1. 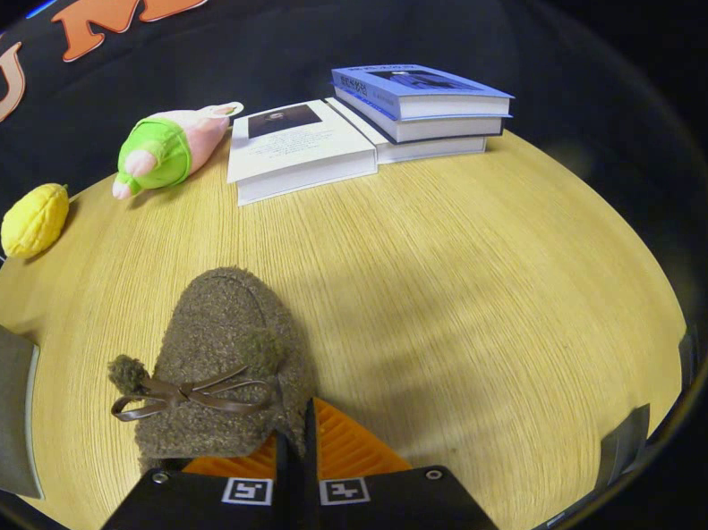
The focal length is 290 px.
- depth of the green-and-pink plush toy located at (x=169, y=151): 28.8 centimeters
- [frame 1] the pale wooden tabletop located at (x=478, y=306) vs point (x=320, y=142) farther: point (x=320, y=142)
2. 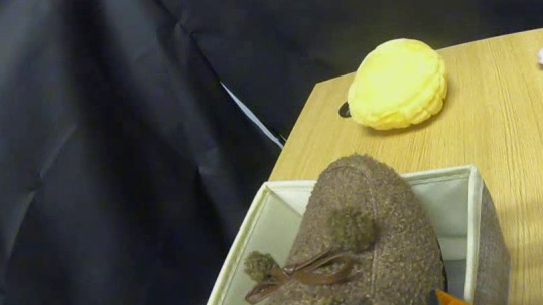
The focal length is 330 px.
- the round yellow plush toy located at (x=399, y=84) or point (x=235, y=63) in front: the round yellow plush toy located at (x=399, y=84)
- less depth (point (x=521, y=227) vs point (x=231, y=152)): point (x=521, y=227)
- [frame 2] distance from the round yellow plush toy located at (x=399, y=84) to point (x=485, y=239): 32.2 centimeters
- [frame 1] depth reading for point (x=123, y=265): 25.5 centimeters
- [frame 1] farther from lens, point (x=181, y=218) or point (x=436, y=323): point (x=181, y=218)
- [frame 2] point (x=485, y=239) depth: 15.9 centimeters
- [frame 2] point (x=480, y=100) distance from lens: 41.9 centimeters
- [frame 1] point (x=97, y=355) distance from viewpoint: 17.7 centimeters
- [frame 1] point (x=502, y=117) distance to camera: 27.4 centimeters
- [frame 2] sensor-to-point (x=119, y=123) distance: 79.1 centimeters
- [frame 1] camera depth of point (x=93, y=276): 25.0 centimeters
